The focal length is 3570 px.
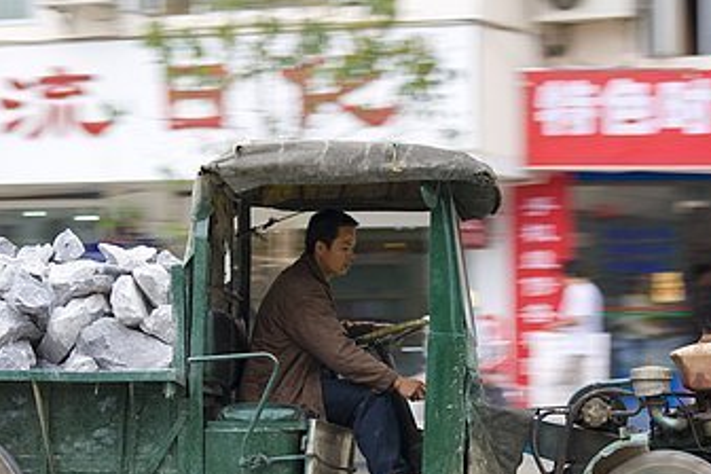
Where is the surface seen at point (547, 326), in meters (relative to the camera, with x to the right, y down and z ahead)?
(1.77, 0.83, 32.96)

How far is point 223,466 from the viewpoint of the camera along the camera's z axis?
50.7ft

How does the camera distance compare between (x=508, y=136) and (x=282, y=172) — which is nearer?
(x=282, y=172)

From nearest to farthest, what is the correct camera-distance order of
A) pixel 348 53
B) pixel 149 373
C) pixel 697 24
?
pixel 149 373 < pixel 348 53 < pixel 697 24

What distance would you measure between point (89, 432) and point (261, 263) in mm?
2124

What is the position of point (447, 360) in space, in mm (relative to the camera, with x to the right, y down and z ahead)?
(399, 536, 15458)

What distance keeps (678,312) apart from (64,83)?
6.25 meters

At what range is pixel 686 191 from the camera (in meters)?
33.3

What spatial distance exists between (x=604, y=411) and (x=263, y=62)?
13.1 meters

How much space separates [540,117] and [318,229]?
1606 centimetres

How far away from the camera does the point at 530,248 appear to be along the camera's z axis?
3335 cm

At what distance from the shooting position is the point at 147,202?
34.0 m

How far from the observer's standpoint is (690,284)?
3314 cm

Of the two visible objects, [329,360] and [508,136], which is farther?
[508,136]

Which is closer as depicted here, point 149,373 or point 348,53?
point 149,373

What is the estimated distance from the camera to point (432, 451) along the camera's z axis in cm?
1537

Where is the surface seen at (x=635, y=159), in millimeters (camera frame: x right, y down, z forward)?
(2526, -695, 32246)

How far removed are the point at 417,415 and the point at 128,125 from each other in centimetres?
1796

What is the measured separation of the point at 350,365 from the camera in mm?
15814

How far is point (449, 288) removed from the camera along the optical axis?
15.7m

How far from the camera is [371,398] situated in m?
15.9

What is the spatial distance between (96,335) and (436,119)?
16296 mm

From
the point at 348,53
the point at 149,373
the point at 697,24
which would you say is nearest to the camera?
the point at 149,373
